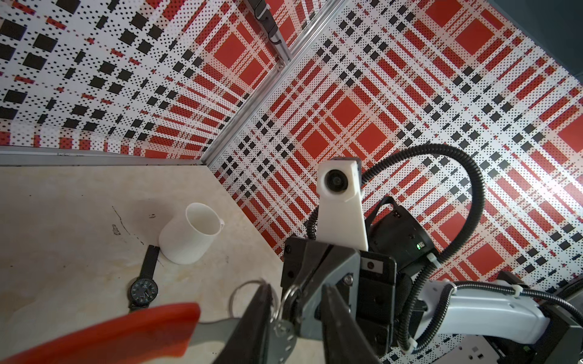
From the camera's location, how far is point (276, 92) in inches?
28.54

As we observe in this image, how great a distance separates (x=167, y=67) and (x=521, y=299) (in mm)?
749

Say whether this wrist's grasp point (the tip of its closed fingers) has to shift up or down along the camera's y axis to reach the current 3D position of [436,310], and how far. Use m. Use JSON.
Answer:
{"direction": "down", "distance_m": 0.105}

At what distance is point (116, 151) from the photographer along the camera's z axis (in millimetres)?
497

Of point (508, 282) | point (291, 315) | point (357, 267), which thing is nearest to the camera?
point (291, 315)

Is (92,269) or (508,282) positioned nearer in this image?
(92,269)

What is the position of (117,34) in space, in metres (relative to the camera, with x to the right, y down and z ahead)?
(-0.300, -0.229, 0.344)

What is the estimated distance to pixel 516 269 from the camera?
59.1 cm

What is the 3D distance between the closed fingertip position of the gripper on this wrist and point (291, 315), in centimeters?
2.3

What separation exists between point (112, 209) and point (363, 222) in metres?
0.45

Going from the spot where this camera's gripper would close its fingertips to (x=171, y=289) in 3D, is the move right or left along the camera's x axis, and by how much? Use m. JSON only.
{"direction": "left", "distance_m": 0.222}

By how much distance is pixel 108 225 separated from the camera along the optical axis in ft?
1.18

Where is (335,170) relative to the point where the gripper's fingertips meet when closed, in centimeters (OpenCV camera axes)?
(3.5, -5.8, 8.5)

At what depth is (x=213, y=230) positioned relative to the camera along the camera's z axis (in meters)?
0.44

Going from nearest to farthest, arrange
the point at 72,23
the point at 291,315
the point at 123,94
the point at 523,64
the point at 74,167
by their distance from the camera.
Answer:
the point at 291,315, the point at 72,23, the point at 74,167, the point at 123,94, the point at 523,64

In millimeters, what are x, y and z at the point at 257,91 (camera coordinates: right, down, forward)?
(-134, -290, 714)

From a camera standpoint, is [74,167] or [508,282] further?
[74,167]

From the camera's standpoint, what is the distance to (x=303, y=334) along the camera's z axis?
0.11 m

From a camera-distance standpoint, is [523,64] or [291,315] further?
[523,64]

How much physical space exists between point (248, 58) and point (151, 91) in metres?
0.26

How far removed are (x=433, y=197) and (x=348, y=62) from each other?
47.6 centimetres

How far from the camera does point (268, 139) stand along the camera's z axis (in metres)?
0.74

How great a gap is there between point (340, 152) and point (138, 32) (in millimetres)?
560

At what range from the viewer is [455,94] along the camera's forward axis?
59.6 centimetres

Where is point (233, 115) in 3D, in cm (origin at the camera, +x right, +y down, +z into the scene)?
(-22.3, -21.5, 73.2)

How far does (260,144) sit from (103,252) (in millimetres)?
517

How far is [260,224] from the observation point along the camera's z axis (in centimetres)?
77.5
